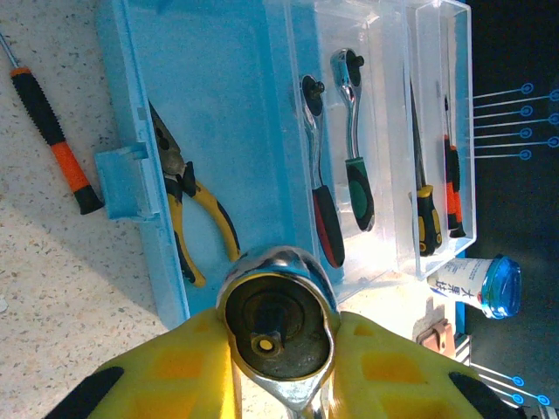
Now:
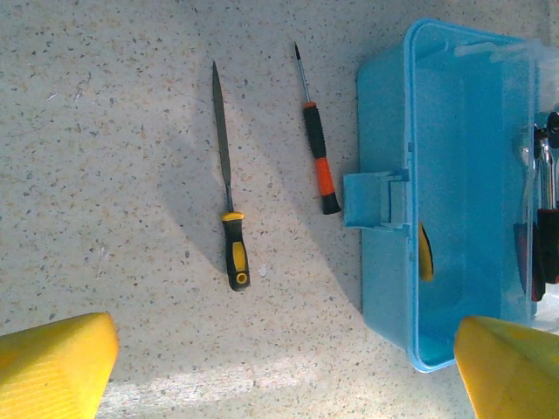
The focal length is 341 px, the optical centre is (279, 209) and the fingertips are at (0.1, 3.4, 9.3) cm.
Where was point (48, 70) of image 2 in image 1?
out of view
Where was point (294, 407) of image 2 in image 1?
out of view
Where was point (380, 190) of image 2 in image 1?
[128, 172]
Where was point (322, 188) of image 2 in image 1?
[71, 181]
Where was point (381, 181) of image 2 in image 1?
[126, 160]
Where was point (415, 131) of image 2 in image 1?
[144, 93]
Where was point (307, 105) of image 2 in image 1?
[15, 72]
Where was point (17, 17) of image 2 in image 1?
out of view
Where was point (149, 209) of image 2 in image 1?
out of view
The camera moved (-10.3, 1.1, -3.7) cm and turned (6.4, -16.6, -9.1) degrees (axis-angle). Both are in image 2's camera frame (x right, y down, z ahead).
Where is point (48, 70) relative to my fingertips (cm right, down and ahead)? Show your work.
Match in image 1: out of view, so can't triangulate
Estimated depth ≈ 21.6 cm
Right of the camera ≈ -14.8 cm
Down from the camera ≈ -8.9 cm
Offset = (right, down, depth) − fingertips = (-14.8, -8.9, 21.6) − (0.1, 3.4, 9.3) = (-14.9, -12.3, 12.3) cm
If I closed now, would that point be between the fingertips? no
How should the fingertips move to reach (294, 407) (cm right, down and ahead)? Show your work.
Match in image 1: out of view, so can't triangulate
Estimated depth ≈ 29.9 cm
Right of the camera ≈ 1.4 cm
Down from the camera ≈ 17.6 cm
Offset = (right, down, depth) − fingertips = (1.4, 17.6, 29.9) − (0.1, 3.4, 9.3) = (1.3, 14.2, 20.6) cm
If I closed now, would that point be between the fingertips? no
